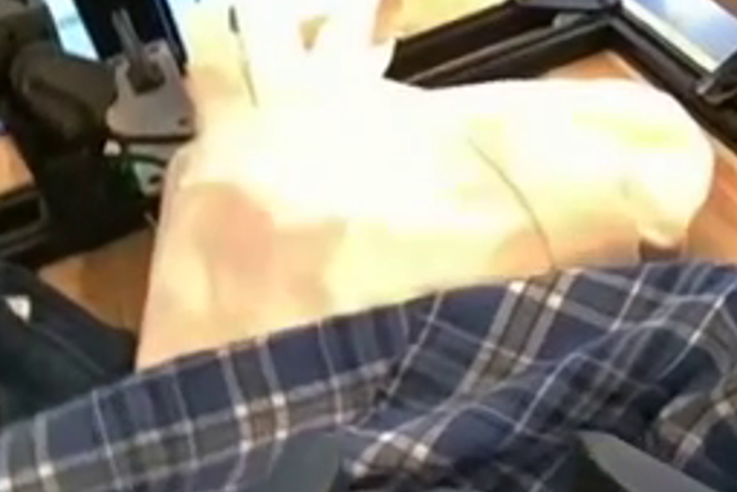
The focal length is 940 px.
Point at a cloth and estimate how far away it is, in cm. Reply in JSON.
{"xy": [368, 192], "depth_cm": 46.8}
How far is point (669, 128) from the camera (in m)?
0.502
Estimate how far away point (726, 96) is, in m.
0.559
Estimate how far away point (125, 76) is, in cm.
70.4
